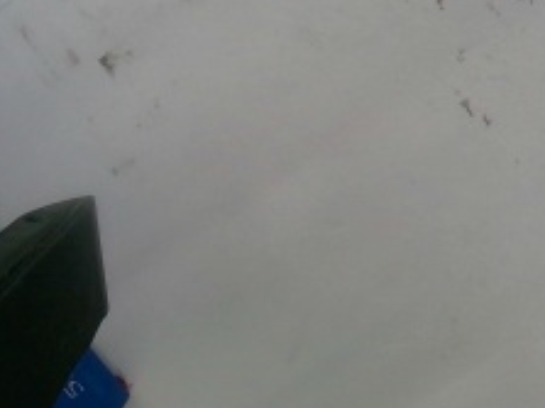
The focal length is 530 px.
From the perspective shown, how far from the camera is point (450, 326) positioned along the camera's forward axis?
0.749 feet

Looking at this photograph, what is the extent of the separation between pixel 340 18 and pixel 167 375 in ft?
0.544

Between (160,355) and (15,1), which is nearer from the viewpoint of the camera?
(15,1)

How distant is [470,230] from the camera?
8.71 inches

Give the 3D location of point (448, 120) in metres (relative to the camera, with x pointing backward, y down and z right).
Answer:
(-0.214, -0.034, 0.072)

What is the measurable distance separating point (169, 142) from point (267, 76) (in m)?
0.047

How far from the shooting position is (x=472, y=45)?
0.208m

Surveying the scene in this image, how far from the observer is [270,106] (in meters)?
0.212

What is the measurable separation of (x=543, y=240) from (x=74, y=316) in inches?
7.82

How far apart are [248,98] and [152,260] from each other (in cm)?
7.8

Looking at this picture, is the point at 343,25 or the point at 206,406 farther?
the point at 206,406

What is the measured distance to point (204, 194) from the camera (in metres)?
0.218

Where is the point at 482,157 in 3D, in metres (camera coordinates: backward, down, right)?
(-0.216, -0.019, 0.087)

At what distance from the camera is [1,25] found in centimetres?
20.7

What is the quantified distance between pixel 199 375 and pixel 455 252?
12.1cm

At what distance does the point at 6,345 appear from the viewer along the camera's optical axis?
68 mm

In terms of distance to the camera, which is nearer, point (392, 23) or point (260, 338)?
point (392, 23)

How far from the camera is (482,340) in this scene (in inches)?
9.03

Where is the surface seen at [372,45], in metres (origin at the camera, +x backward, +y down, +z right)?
(-0.208, -0.063, 0.040)

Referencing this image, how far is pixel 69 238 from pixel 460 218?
0.175m

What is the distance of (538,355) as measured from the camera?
0.231 m
